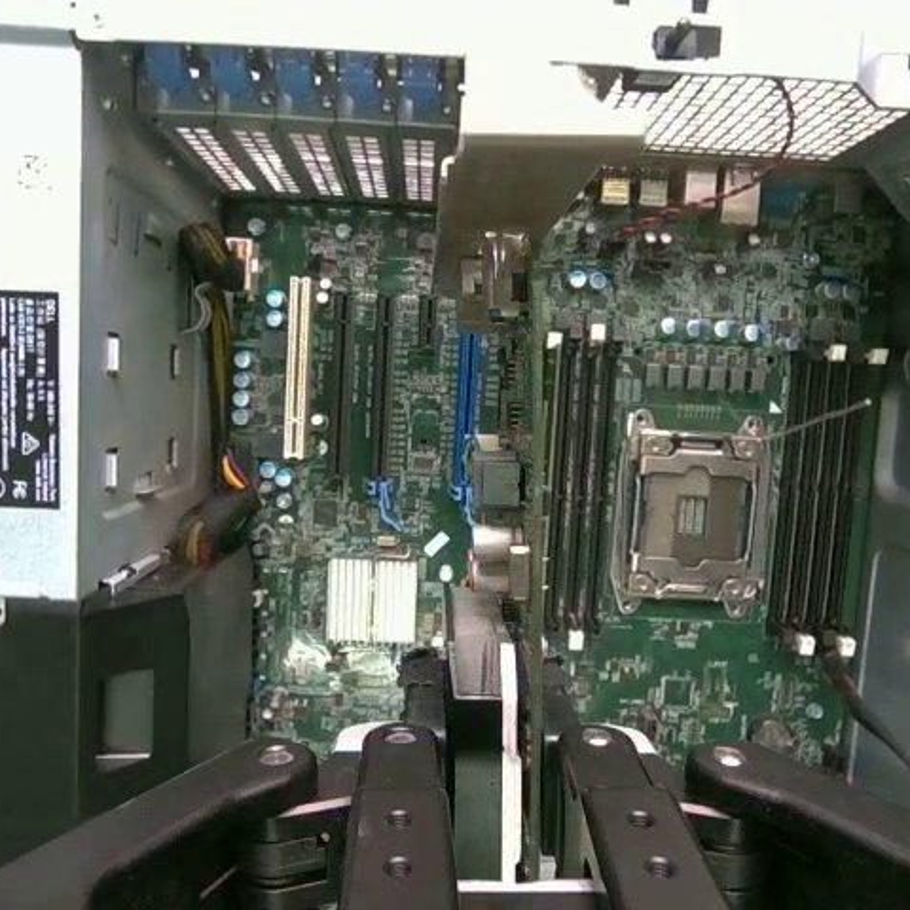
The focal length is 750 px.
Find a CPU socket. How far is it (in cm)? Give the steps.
Position in the image: (692, 488)
Edge pixels: (687, 597), (696, 432)
Size in pixels = sqrt((696 - 687)^2 + (597 - 432)^2) = 165 px
Real size ≈ 8.3 cm
Depth = focal length * real size / size in pixels = 750 * 8.3 / 165 = 37.7 cm
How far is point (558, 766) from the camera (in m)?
0.111
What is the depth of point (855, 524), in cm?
37.6
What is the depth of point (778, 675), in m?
0.382
